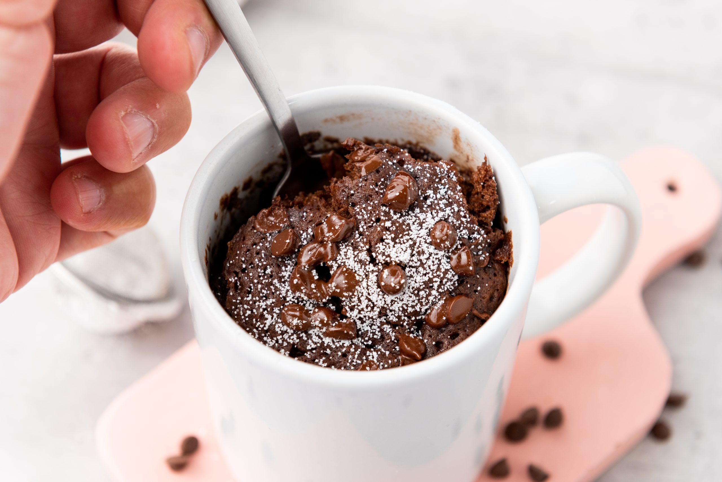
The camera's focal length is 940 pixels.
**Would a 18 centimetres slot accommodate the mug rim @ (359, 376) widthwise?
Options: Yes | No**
Yes

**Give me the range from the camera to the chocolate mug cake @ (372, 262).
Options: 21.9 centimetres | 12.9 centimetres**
21.9 centimetres

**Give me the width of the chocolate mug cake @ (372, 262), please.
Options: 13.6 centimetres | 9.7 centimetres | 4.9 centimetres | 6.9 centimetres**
6.9 centimetres

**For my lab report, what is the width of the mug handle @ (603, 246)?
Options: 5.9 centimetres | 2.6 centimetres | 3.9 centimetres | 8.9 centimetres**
2.6 centimetres

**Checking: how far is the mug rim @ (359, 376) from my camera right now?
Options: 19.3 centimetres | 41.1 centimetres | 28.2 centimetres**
19.3 centimetres

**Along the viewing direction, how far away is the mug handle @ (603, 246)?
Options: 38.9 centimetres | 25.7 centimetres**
25.7 centimetres

